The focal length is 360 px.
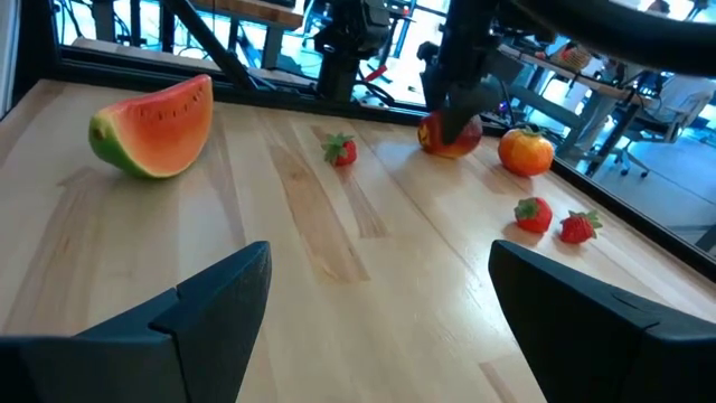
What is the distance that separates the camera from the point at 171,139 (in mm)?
304

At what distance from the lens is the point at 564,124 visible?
3322 mm

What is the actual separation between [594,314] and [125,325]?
84 mm

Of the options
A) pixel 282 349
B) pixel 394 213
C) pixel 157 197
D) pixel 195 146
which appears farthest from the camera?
pixel 394 213

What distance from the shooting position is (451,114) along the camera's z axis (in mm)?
456

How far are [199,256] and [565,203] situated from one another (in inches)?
19.22

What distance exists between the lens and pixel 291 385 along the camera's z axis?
0.20 metres

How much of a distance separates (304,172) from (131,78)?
0.793ft

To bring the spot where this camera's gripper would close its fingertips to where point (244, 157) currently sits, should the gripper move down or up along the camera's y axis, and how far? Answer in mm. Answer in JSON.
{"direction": "up", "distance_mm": 64}

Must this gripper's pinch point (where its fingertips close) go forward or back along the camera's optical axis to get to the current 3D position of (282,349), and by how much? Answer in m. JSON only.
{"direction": "forward", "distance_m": 0.102}

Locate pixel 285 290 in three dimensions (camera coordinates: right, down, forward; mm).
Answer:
(-49, 60, 249)

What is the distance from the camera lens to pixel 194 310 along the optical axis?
66 millimetres

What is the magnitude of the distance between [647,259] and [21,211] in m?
0.61

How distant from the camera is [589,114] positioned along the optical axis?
3162 mm

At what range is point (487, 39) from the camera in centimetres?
43.4

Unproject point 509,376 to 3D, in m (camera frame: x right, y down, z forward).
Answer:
(0.099, 0.114, 0.239)

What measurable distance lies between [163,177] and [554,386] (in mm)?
303

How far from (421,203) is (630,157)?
4224 mm

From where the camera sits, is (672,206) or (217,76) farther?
(672,206)

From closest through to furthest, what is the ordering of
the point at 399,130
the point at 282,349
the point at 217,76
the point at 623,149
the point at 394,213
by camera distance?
the point at 282,349 < the point at 394,213 < the point at 217,76 < the point at 399,130 < the point at 623,149

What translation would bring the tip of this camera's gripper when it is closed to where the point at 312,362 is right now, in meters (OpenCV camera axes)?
(-0.036, 0.073, 0.101)

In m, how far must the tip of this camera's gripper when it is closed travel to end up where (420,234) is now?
0.25

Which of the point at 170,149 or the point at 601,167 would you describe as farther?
the point at 601,167

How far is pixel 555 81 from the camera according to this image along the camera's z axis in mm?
3502

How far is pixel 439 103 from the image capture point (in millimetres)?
492

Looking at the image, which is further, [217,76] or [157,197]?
[217,76]

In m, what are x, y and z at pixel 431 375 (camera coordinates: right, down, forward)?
(0.045, 0.106, 0.224)
